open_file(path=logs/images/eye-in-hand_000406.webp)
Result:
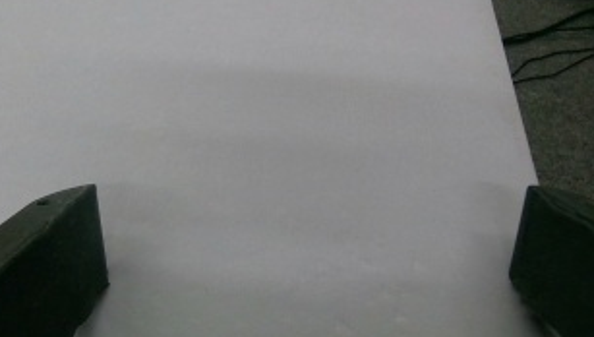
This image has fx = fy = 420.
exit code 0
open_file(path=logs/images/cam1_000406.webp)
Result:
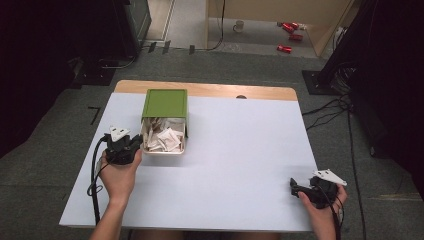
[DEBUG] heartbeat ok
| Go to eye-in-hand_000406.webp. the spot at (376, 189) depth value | 14.3 centimetres |
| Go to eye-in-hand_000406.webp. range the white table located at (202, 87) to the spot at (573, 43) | 121.2 centimetres |
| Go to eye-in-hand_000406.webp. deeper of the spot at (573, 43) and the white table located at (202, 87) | The spot at (573, 43) |
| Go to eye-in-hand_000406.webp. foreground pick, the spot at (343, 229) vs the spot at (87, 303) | The spot at (87, 303) |
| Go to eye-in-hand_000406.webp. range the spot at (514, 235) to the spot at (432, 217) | 2.7 centimetres |
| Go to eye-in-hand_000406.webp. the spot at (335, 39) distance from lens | 17.1 centimetres |
